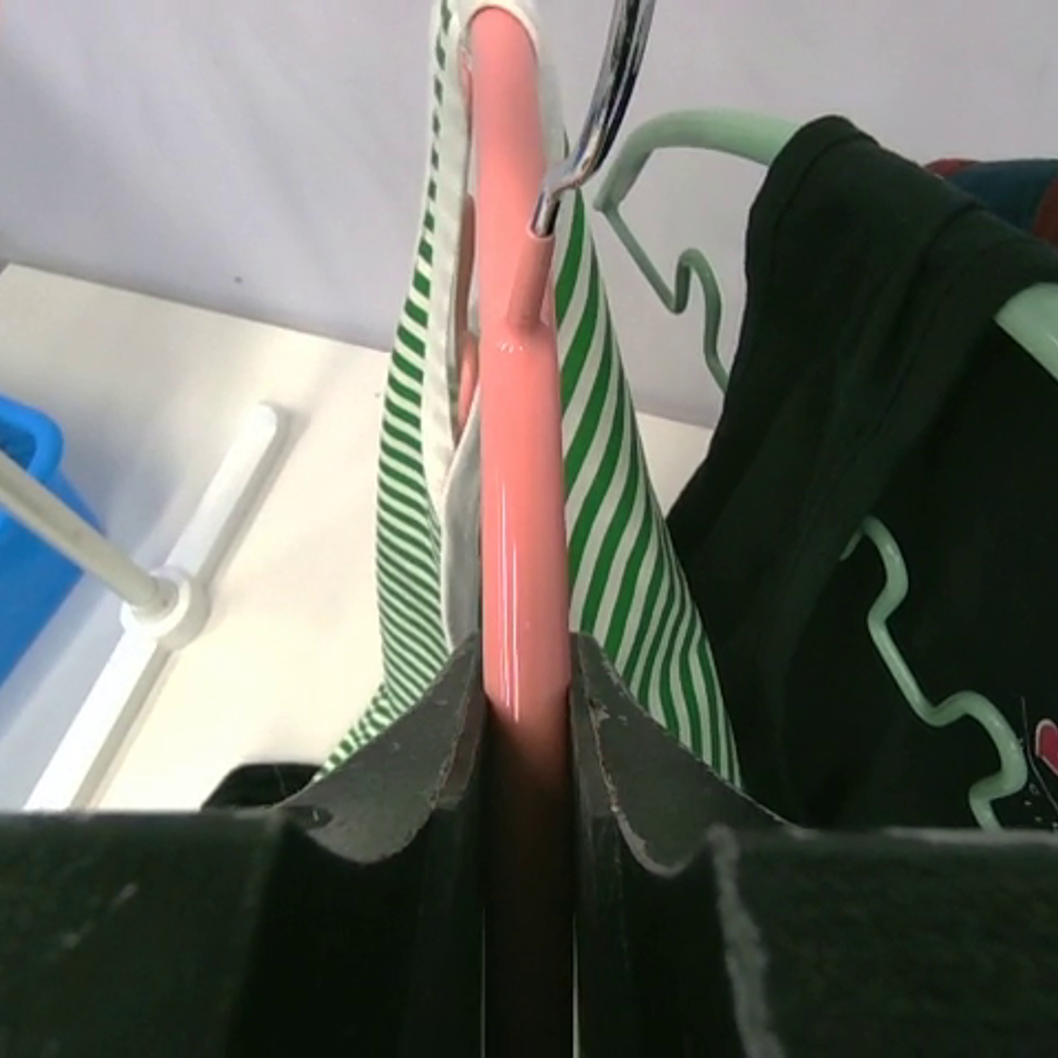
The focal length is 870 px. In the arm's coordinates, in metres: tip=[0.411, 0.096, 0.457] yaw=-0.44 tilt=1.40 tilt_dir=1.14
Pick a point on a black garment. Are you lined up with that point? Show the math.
Black garment: pixel (880, 397)
Where the gripper would land, going straight down: (533, 653)
Error right in the picture ≈ 0.065 m
Error up in the picture ≈ 0.045 m
Picture right, in the arm's axes = (cos(yaw), sin(yaw)) = (cos(-0.44), sin(-0.44)) = (0.905, -0.426)
Picture up, in the arm's axes = (-sin(yaw), cos(yaw)) = (0.426, 0.905)
Move = error right × picture right + error up × picture up = 0.065 × (0.905, -0.426) + 0.045 × (0.426, 0.905) = (0.078, 0.013) m
New position = tip + move = (0.411, 0.096) + (0.078, 0.013) = (0.489, 0.109) m
Length of the move = √(0.078² + 0.013²) = 0.079 m
Lined up (within 0.02 m)? 0.079 ≥ 0.02, so no
